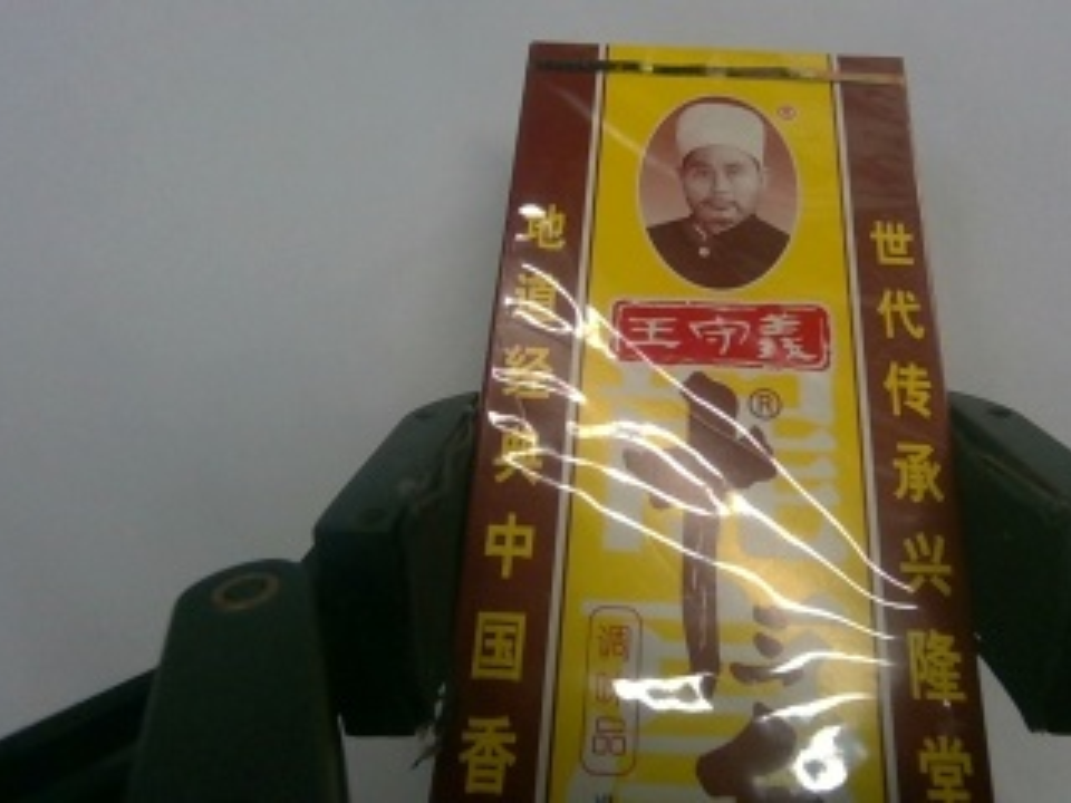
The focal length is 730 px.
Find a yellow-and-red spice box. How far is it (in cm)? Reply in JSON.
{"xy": [714, 634], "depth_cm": 7.4}
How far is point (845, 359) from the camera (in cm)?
8.4
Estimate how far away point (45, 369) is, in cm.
12.9
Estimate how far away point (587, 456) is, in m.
0.08
